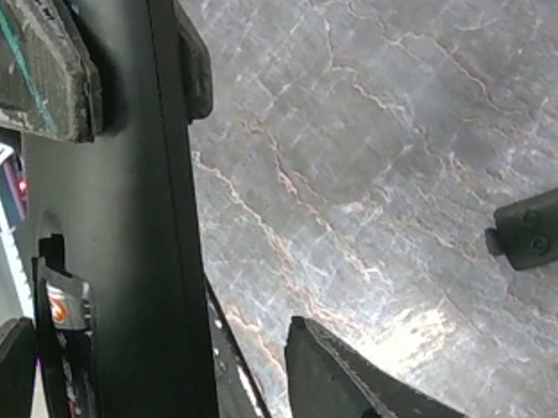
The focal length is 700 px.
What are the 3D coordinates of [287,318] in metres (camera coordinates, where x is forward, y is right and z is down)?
(0.339, 0.003, 0.053)

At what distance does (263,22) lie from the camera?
0.39m

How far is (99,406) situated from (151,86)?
0.204 feet

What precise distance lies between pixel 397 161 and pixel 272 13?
0.385ft

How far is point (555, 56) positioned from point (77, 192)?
0.25 meters

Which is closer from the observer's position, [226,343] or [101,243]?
[101,243]

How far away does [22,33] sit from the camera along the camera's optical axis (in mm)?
108

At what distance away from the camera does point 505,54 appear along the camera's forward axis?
318 mm

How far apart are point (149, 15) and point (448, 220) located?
0.23m

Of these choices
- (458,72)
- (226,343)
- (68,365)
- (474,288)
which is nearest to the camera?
(68,365)

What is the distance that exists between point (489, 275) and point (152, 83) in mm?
219

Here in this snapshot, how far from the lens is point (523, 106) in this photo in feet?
1.01

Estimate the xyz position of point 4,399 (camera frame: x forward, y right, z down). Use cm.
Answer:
(10.7, -4.4, 3.1)

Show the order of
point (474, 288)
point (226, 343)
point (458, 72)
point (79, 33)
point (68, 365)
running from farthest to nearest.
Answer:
point (226, 343)
point (458, 72)
point (474, 288)
point (68, 365)
point (79, 33)

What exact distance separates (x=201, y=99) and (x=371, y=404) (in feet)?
0.19

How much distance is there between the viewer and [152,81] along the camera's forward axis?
11.2 centimetres

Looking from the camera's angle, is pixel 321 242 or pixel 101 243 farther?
pixel 321 242

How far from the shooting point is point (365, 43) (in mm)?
354

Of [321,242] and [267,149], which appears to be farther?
[267,149]

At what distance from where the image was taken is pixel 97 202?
11.7 cm

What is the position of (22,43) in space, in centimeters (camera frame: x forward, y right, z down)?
(10.9, -4.1, -2.7)

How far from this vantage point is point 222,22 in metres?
0.41

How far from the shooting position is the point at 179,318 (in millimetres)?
123
